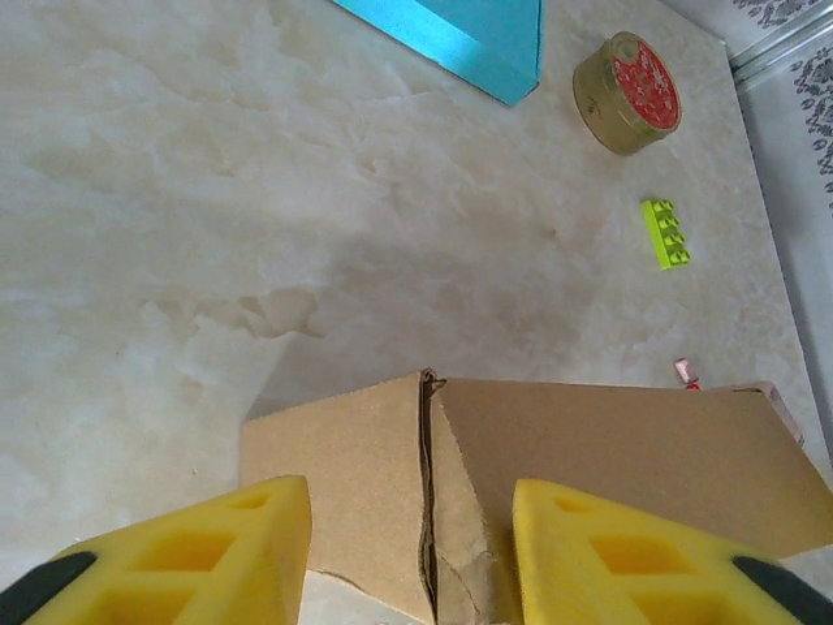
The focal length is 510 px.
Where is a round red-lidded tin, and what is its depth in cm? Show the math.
Pixel: (622, 83)
Edges: (597, 53), (655, 139)
Size in the image = √((655 - 597)² + (139 - 53)²) = 104 px
Physical size ≈ 8.9 cm
Depth = focal length · physical size / size in the image = 510 · 8.9 / 104 = 43.6 cm
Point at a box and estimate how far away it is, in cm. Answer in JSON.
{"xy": [484, 39], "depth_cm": 34.9}
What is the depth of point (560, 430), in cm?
13.3
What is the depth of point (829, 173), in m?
0.625
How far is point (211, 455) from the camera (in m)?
0.224
